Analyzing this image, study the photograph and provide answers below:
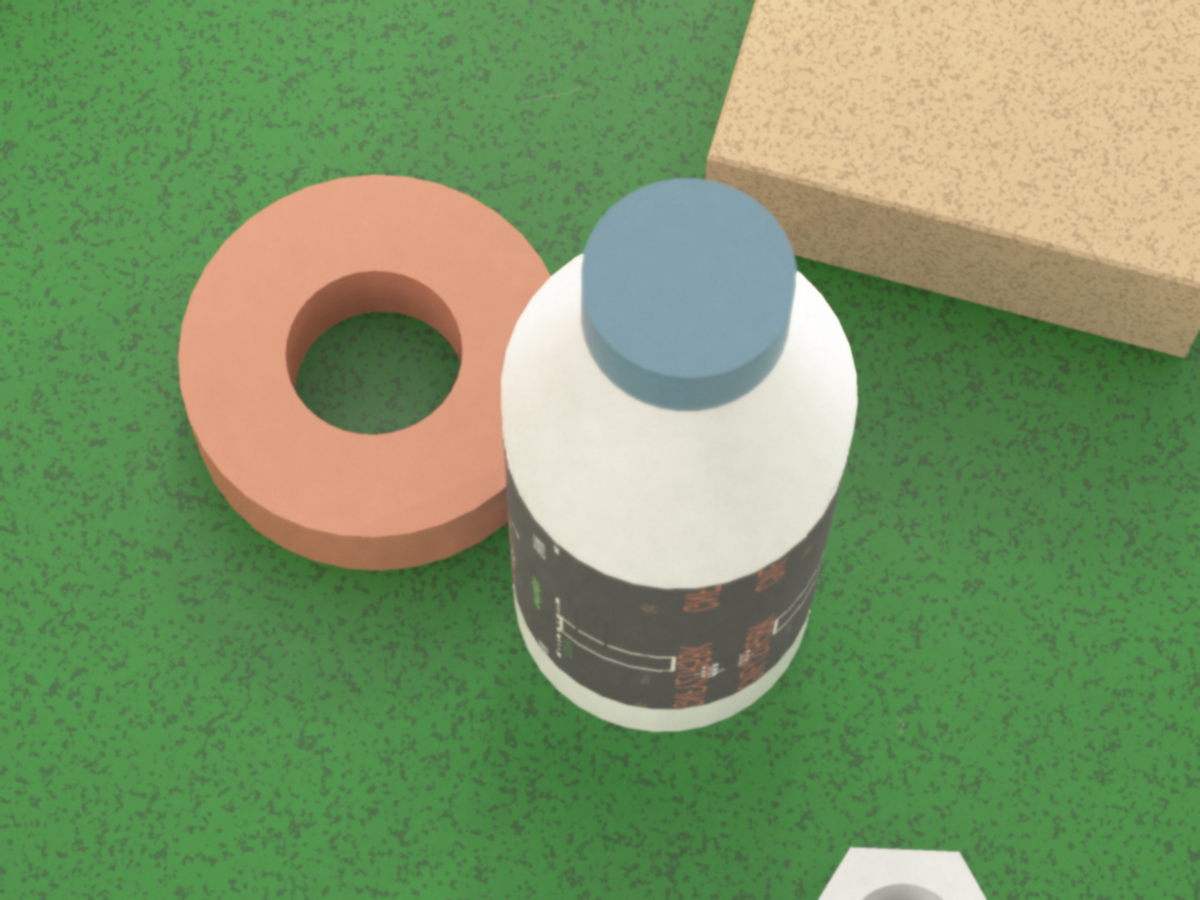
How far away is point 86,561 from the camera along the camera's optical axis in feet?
1.812

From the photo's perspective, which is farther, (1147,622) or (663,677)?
(1147,622)

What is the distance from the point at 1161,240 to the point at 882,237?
0.051 m

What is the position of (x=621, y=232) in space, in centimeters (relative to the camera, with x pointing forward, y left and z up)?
(42.1, -0.3, 3.0)

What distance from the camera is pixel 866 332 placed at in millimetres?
569

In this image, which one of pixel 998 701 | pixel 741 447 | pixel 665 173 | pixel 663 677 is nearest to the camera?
pixel 741 447

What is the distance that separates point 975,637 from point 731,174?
0.095 metres

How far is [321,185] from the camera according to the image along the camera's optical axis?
1.830 feet

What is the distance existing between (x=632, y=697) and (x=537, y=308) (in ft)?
0.304

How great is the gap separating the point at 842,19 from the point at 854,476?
0.084 m

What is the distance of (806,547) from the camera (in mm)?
474

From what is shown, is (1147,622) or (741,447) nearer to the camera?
(741,447)

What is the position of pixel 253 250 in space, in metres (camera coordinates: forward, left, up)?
(0.553, 0.063, 0.036)

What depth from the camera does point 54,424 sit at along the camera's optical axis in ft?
1.842

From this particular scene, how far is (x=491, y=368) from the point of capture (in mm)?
545

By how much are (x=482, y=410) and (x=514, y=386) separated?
89 millimetres

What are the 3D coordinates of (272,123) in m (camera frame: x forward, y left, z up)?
(0.583, 0.063, 0.063)

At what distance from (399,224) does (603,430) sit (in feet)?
0.426

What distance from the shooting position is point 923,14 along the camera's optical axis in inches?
21.88

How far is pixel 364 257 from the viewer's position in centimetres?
55.3

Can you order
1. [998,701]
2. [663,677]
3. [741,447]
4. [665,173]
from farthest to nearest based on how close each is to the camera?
[665,173] > [998,701] > [663,677] > [741,447]

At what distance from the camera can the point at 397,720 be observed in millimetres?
542
